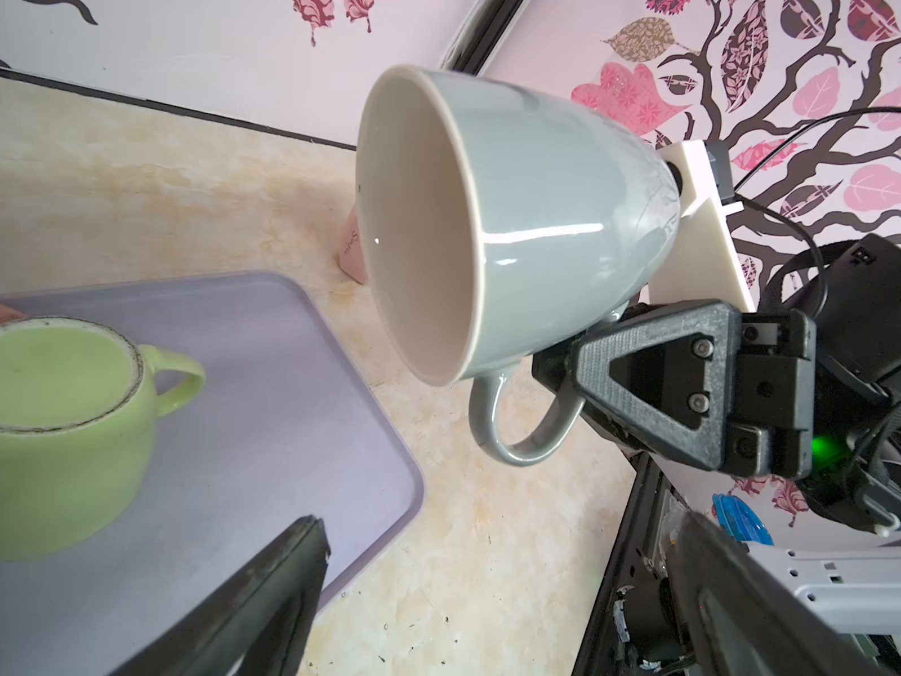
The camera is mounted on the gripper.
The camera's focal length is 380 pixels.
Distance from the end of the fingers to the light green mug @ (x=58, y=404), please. Distance from the claw tips to the light green mug @ (x=58, y=404) is estimated at 19 centimeters.
